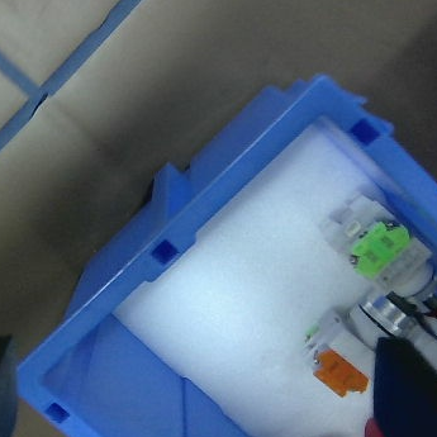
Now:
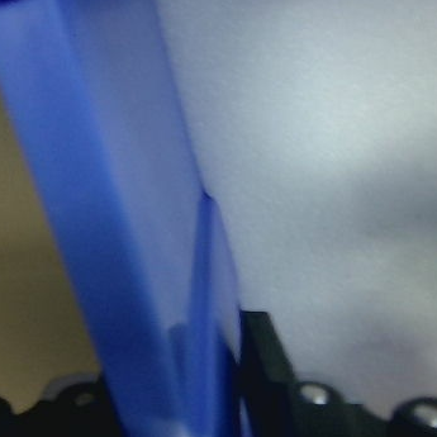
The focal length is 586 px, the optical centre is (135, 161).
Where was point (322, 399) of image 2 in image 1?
on the gripper
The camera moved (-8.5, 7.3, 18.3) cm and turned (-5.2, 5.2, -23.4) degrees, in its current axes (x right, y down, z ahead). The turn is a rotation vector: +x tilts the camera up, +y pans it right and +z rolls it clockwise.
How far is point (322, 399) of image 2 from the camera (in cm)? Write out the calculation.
In image 1: it moves with the camera, so can't triangulate
Estimated depth ≈ 11.2 cm
